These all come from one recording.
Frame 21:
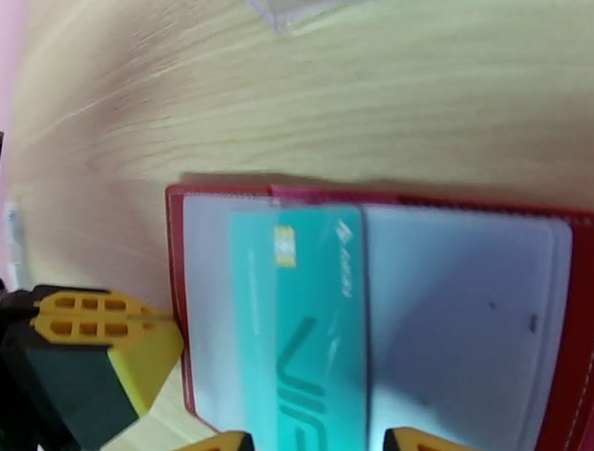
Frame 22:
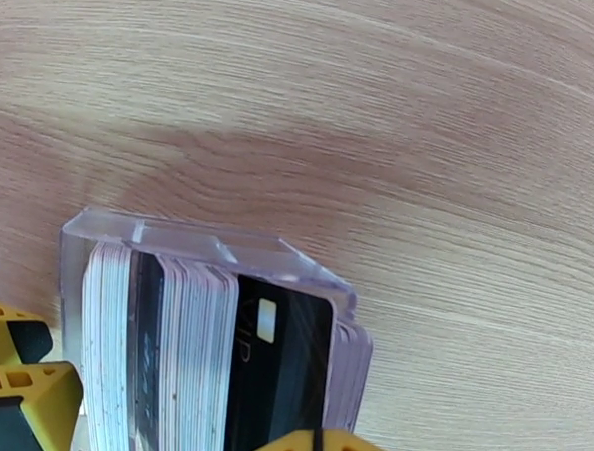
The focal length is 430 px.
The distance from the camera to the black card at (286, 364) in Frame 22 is ten centimetres.
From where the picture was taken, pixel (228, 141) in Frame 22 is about seventeen centimetres away.
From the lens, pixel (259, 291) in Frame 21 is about thirteen centimetres away.
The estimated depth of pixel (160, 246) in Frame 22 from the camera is twelve centimetres.
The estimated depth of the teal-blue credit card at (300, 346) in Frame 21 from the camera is twelve centimetres.
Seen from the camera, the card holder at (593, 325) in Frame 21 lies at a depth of seven centimetres.
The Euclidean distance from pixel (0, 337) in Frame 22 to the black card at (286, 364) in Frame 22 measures fourteen centimetres.
